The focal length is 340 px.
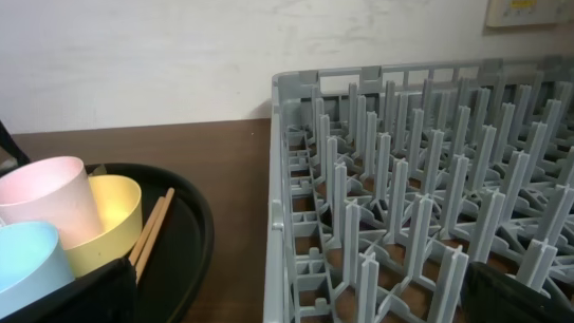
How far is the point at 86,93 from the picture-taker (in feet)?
1.991

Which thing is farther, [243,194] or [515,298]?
[243,194]

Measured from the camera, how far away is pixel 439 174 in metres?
0.398

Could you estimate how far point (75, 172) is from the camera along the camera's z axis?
0.333 metres

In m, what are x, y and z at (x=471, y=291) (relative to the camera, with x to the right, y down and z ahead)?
(0.049, 0.034, 0.089)

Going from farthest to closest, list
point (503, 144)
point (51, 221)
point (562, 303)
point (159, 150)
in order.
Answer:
1. point (159, 150)
2. point (503, 144)
3. point (51, 221)
4. point (562, 303)

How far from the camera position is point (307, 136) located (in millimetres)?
518

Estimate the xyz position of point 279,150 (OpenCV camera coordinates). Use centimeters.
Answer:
(-0.6, -1.0, 29.6)

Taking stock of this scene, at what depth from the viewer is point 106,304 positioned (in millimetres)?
83

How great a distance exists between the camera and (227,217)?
39.2 cm

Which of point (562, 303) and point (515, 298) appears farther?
point (562, 303)

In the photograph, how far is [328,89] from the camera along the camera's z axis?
54.5 cm

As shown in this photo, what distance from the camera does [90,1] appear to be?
531 mm

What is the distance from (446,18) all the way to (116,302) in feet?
2.007

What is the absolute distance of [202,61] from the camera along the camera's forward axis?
22.85 inches

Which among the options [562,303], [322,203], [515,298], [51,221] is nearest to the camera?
[515,298]

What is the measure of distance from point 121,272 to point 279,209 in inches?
5.65

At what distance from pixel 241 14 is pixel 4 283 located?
0.451 metres

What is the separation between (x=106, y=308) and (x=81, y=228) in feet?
0.928

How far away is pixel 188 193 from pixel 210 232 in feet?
0.267

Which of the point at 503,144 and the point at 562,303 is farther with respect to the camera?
the point at 503,144

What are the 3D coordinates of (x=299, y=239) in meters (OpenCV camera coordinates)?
(0.013, 0.077, 0.341)

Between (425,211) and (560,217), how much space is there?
0.107m
